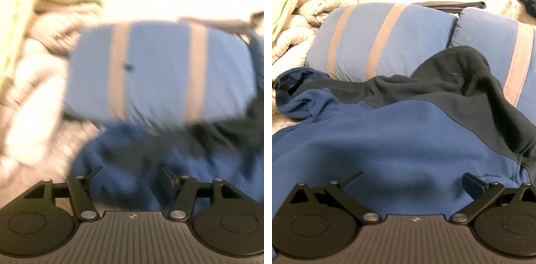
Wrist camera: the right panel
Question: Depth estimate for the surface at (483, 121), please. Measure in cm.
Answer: 25.9 cm.

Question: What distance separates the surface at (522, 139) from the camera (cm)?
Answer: 22.4 cm.

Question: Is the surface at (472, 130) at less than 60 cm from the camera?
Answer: Yes.

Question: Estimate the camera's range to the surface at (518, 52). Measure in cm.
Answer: 24.0 cm.

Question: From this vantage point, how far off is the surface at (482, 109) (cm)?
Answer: 26.0 cm.

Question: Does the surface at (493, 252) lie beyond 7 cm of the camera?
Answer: No.

